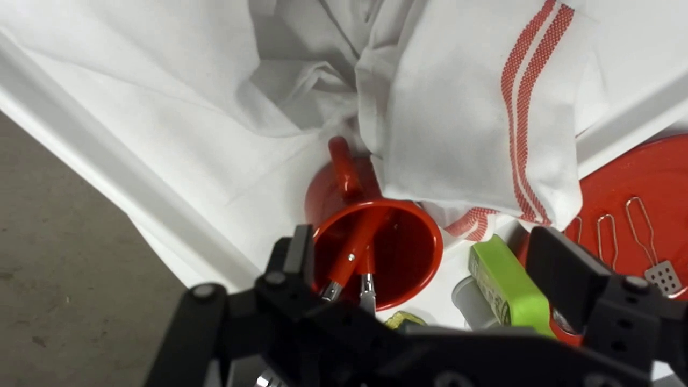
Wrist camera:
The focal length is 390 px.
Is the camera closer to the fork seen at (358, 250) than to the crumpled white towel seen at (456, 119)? No.
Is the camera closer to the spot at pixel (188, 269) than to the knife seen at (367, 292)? No.
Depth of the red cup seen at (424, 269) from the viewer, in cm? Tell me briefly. In this image, the depth of the red cup seen at (424, 269) is roughly 26.3 cm.
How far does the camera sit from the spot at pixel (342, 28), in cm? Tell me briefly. The spot at pixel (342, 28) has a depth from the camera of 24.8 cm.
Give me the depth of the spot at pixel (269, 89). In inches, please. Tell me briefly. In this image, the depth of the spot at pixel (269, 89) is roughly 9.4 in.
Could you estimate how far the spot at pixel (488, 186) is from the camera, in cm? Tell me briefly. Relative to the camera, the spot at pixel (488, 186) sits at a depth of 19.9 cm.
